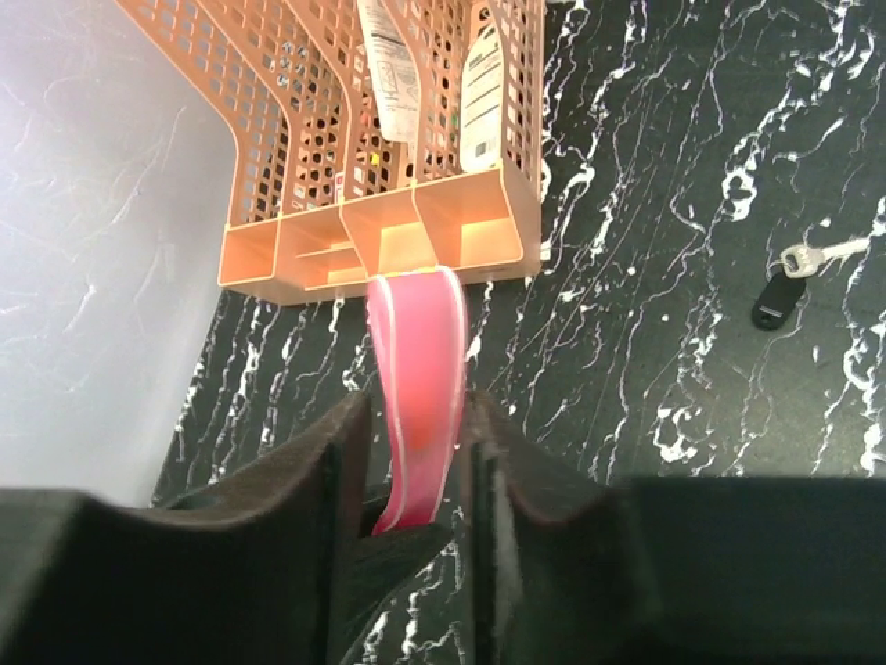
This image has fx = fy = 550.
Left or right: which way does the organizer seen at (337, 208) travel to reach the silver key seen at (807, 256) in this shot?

Right.

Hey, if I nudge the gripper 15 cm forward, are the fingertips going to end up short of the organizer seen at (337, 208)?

Yes.

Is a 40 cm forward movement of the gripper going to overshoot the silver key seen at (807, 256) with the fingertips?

Yes.

